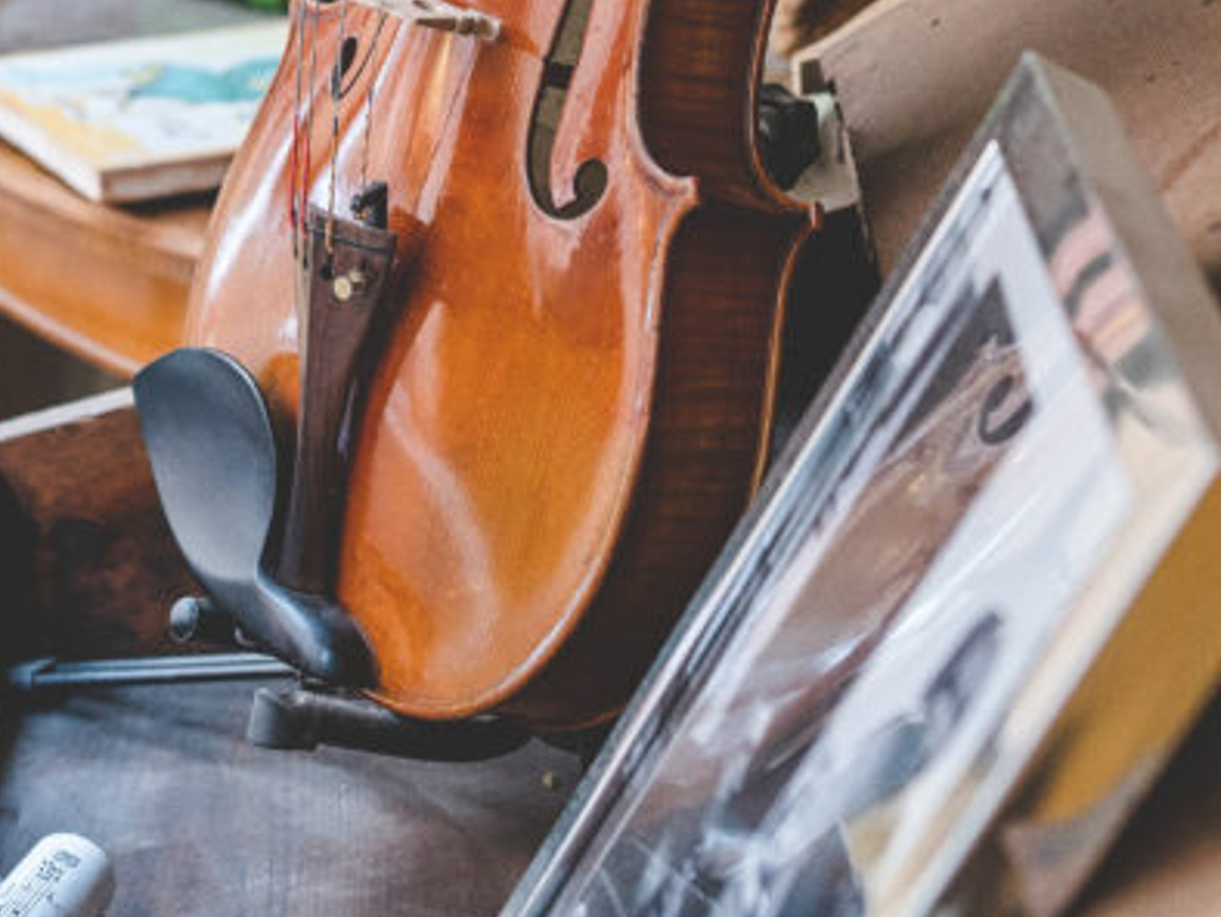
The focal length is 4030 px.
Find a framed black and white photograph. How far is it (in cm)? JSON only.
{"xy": [866, 735], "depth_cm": 78.5}
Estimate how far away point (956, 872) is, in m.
0.732
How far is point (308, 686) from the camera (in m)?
0.978
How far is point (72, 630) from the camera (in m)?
1.048
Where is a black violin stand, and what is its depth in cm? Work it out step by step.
Pixel: (299, 475)
Edge pixels: (38, 686), (819, 165)
Size in pixels = sqrt((819 - 38)**2 + (686 - 165)**2) = 939 px
Actual size ~ 23.0 cm
Distance from the camera = focal length * actual size / size in pixels = 4030 * 23.0 / 939 = 98.7 cm
